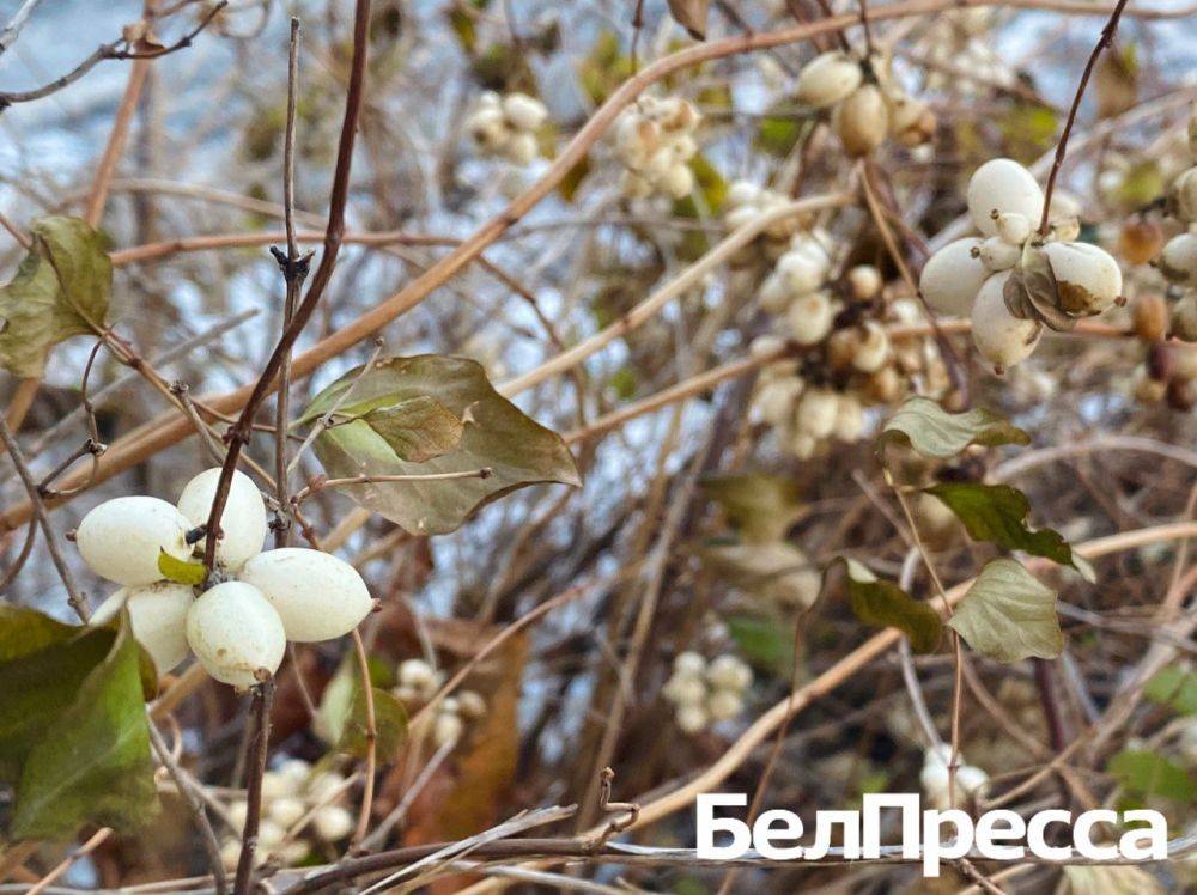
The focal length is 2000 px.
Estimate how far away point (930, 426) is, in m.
0.229
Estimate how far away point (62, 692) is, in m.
0.187
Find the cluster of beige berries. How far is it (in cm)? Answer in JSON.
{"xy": [232, 588], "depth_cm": 18.6}
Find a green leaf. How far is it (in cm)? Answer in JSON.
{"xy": [472, 450], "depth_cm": 21.8}
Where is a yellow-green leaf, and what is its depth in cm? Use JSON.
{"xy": [1009, 614], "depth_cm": 22.2}
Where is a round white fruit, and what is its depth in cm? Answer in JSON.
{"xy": [310, 591], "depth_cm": 19.0}
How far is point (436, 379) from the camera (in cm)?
21.7
